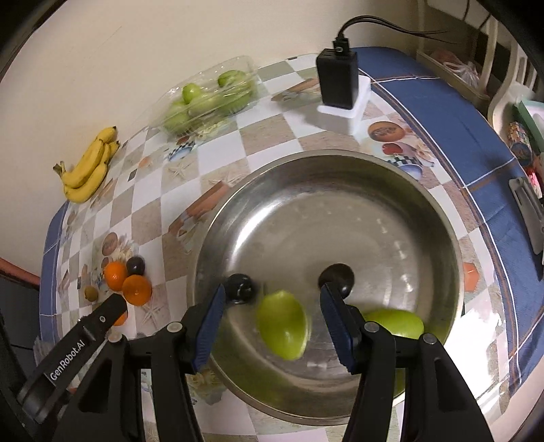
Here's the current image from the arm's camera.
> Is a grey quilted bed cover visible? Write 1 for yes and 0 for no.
0
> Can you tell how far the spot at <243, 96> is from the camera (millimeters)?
It's about 258 millimeters away.
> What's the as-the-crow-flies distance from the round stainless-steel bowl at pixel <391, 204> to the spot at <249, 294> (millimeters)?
My estimate is 153 millimeters.
